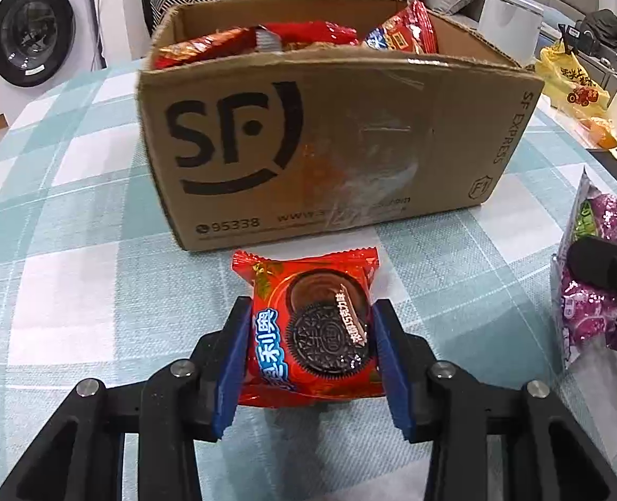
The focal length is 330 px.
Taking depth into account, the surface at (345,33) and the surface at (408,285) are 6.0 inches apart.
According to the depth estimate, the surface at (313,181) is 7.0 inches from the camera.
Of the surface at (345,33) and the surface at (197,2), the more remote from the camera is the surface at (197,2).
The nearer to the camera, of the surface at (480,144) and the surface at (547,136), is the surface at (480,144).
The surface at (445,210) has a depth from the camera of 9.4 inches.
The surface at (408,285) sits 8.0 inches from the camera.
